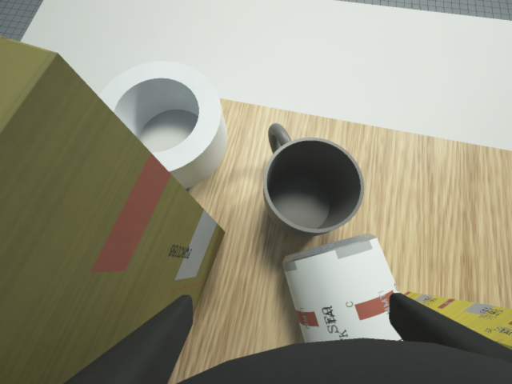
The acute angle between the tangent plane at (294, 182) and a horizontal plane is 0 degrees.
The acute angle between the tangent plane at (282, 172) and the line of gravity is 9 degrees.
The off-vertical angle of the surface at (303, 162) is 7 degrees.
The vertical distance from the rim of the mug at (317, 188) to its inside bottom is 61 mm.
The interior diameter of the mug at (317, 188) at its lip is 69 mm.
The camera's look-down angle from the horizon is 73 degrees.
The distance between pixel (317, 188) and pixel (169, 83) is 175 mm.
